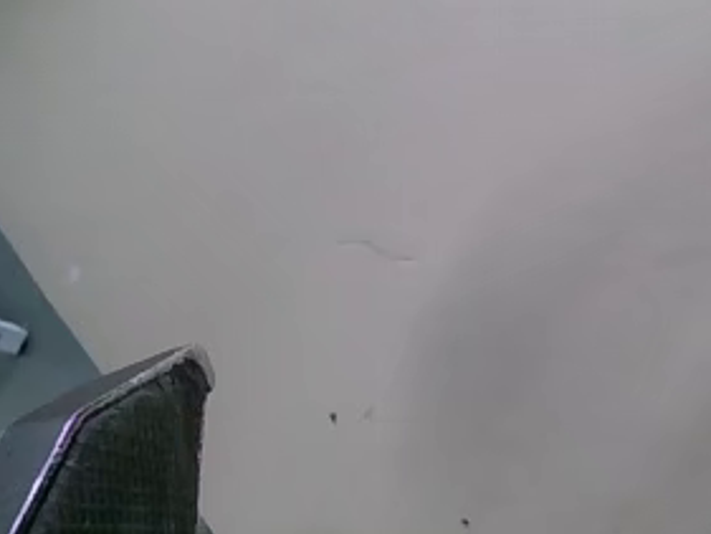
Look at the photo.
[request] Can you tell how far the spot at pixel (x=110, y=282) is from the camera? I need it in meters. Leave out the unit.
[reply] 0.200
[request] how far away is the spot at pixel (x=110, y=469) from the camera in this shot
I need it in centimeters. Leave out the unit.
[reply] 8.0
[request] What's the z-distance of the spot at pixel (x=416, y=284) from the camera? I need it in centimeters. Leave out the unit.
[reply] 15.9
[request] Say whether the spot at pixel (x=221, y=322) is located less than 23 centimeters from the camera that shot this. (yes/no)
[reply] Yes.
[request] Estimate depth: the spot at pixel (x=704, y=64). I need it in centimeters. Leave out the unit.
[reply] 14.2
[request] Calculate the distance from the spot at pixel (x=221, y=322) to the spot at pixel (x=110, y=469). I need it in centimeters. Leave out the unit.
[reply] 10.0
